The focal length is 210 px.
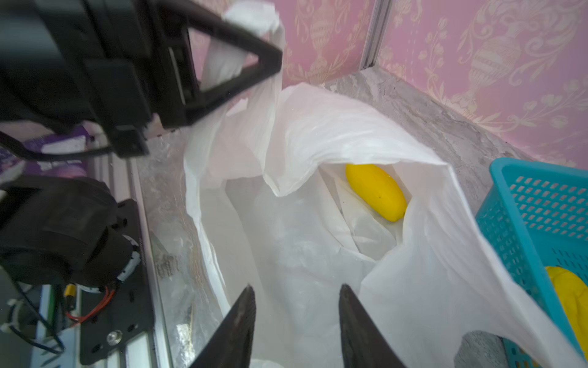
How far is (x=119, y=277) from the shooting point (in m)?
0.265

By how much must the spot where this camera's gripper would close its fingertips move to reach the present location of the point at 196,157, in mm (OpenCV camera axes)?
(-77, -66, 67)

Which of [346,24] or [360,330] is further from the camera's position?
[346,24]

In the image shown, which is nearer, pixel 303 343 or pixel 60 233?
pixel 60 233

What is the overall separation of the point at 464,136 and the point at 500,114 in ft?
0.341

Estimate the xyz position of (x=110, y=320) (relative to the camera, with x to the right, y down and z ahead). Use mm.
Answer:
(-223, 159, 247)

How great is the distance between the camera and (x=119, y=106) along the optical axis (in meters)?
0.094

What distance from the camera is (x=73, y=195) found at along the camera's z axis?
0.656 feet

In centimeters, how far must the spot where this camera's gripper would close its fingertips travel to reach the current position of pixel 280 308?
19.8

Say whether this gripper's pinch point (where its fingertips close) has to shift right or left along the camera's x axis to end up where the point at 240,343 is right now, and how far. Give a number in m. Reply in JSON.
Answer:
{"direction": "left", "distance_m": 0.018}

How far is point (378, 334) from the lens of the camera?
66 mm

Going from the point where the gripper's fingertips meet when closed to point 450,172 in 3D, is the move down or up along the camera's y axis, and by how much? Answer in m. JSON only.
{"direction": "up", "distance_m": 0.055}

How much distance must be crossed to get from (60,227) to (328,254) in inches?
11.38

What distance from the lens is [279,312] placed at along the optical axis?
26.0 cm

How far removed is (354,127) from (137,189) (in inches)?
15.33

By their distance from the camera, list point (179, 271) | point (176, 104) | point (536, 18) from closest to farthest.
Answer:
point (176, 104) → point (179, 271) → point (536, 18)

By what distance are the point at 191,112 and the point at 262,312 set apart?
23.6cm

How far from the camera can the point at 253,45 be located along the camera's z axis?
0.133 metres

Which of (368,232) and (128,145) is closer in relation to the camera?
(128,145)

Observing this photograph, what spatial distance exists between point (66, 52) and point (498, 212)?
40.6 centimetres

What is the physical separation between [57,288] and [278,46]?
15.46 inches

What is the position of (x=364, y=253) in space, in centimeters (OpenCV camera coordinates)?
(10.2, 10.2, 30.5)

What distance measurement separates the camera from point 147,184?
0.372m

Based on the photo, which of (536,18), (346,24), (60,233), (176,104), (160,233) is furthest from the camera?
(346,24)

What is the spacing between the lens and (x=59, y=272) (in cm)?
19.3

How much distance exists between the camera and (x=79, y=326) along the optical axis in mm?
244

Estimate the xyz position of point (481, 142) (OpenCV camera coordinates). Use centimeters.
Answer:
(41.7, -7.7, 46.2)
